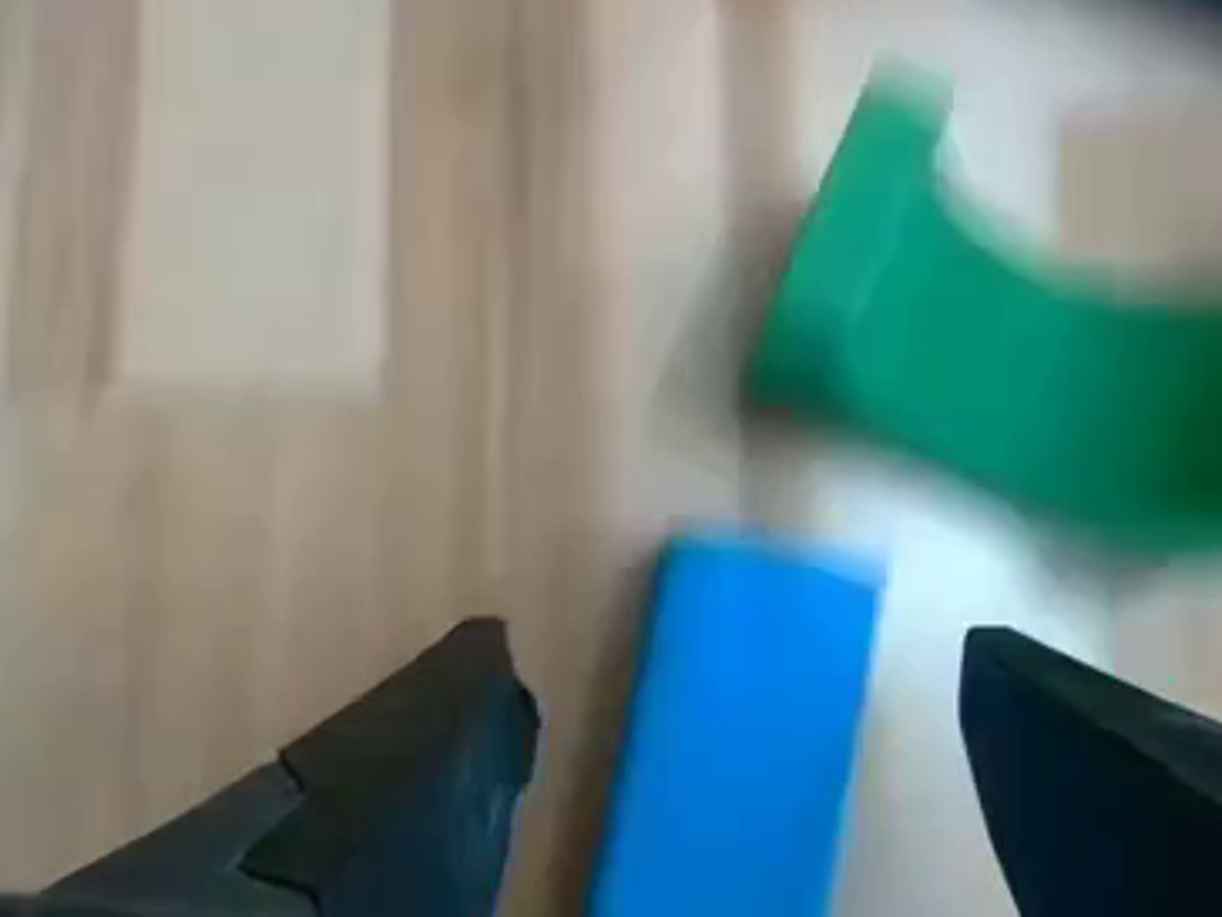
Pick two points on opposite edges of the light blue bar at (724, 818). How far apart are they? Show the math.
Real size ≈ 2.5 cm
Edge pixels: (611, 800), (839, 838)
Size in the image = √((839 - 611)² + (838 - 800)²) = 231 px
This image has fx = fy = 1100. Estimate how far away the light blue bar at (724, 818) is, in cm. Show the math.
Distance from the camera = focal length × real size / size in the image = 1100 × 2.5 / 231 = 11.9 cm
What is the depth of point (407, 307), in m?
0.135
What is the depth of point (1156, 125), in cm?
14.5
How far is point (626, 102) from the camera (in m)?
0.142
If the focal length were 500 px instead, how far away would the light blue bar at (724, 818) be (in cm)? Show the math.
Distance from the camera = focal length × real size / size in the image = 500 × 2.5 / 231 = 5.4 cm
